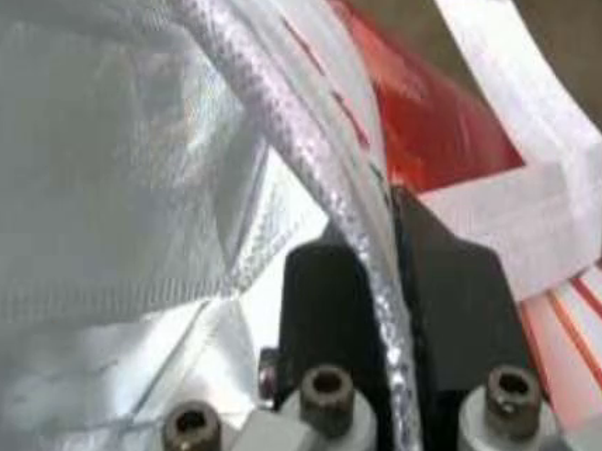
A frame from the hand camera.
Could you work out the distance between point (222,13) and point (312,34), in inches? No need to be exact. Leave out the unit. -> 1
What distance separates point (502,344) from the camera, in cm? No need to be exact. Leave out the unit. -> 10
